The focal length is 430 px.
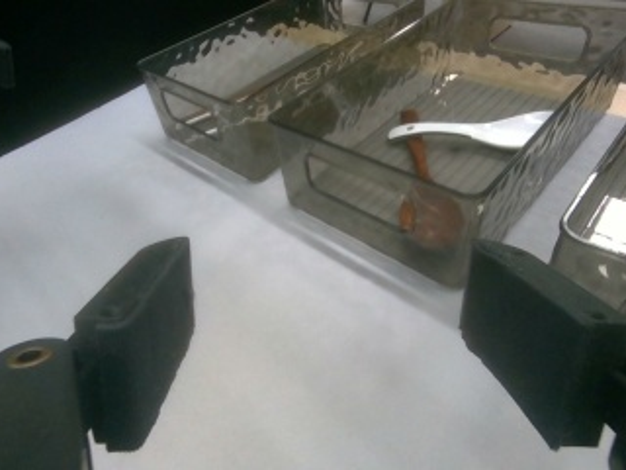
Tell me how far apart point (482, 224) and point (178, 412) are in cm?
19.2

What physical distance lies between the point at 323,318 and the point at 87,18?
1.864 ft

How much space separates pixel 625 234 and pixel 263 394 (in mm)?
247

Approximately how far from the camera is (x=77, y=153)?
0.437 m

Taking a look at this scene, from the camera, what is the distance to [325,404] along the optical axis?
0.224m

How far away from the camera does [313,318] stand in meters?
0.263

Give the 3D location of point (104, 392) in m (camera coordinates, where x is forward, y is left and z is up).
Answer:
(0.064, 0.032, -0.024)

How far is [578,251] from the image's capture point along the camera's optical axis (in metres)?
0.187

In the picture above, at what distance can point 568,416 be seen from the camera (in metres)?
0.070

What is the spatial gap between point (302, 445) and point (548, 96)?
1.210 feet

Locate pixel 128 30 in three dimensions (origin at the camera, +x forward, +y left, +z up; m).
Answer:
(0.605, 0.271, 0.299)

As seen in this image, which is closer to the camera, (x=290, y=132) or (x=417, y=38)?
(x=290, y=132)

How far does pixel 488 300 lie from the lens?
0.289 feet

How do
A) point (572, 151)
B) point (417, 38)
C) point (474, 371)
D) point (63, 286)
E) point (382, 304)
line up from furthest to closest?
point (417, 38) → point (572, 151) → point (63, 286) → point (382, 304) → point (474, 371)

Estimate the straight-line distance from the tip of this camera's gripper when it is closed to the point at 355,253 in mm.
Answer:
185

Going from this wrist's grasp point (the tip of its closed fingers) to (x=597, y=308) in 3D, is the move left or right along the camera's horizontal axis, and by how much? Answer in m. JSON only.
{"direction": "right", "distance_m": 0.042}

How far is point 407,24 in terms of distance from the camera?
417 mm

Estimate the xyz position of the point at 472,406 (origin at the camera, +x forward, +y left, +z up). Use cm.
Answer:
(21.6, -7.9, -8.5)

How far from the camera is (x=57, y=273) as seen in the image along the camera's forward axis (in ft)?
1.035

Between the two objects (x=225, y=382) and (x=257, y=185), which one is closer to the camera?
(x=225, y=382)

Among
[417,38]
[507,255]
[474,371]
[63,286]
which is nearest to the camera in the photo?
[507,255]

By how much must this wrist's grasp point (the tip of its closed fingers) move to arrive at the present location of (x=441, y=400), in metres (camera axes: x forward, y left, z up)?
(0.107, -0.062, -0.077)

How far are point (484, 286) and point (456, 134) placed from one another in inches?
11.58

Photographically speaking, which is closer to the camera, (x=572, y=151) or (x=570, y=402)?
(x=570, y=402)

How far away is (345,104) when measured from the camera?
0.345 metres

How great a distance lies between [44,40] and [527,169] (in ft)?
2.039

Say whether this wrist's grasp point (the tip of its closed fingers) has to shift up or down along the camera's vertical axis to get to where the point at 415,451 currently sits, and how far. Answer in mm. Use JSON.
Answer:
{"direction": "down", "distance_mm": 96}
